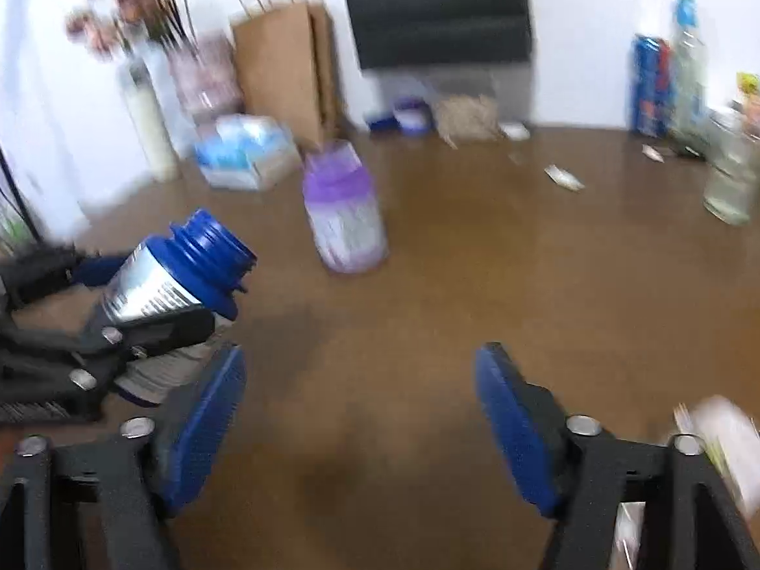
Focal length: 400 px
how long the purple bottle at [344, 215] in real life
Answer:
11.5 cm
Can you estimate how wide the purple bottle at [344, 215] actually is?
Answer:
6.3 cm
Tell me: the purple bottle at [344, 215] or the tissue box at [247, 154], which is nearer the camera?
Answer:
the purple bottle
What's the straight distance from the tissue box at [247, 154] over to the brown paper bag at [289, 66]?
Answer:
19.1 cm
